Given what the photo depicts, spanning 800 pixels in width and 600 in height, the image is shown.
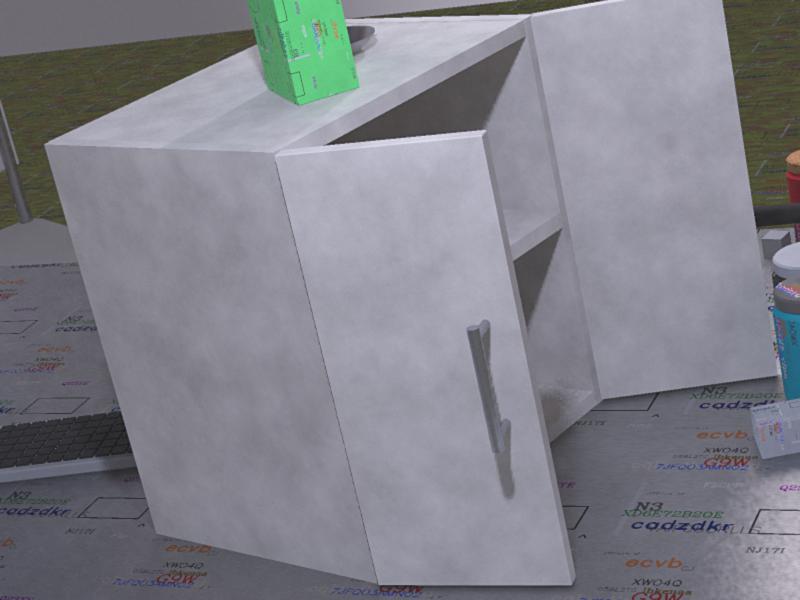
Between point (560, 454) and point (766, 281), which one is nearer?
point (560, 454)

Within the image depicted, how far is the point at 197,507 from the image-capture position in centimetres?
183.8

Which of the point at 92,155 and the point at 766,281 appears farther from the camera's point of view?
the point at 766,281

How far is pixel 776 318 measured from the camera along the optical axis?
183.7 cm

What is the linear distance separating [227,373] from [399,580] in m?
0.245

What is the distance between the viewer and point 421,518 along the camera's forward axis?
1.658m

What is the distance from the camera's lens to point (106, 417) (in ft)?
7.104

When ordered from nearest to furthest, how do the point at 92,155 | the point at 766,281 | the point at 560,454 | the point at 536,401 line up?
the point at 536,401 < the point at 92,155 < the point at 560,454 < the point at 766,281

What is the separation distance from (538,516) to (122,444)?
633 millimetres

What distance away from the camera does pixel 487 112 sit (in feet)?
6.214

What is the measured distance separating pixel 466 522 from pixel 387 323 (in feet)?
0.642

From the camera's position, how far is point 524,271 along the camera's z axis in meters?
1.951

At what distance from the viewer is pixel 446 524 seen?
1.652 metres

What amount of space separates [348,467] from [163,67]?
5690 millimetres

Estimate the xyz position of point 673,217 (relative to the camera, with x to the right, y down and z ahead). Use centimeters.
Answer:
(27.3, -8.2, 188.3)

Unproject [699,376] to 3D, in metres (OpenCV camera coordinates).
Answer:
(0.309, 0.079, 1.945)

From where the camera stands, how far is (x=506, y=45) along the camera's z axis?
1.800m

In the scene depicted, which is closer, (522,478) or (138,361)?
(522,478)

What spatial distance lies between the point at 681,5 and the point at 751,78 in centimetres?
374.0

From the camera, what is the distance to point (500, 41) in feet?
5.880

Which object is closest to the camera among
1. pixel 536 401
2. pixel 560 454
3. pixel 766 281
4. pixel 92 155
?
pixel 536 401

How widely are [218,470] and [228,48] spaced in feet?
18.427

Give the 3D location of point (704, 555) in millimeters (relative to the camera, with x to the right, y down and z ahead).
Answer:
(265, 222, 1639)
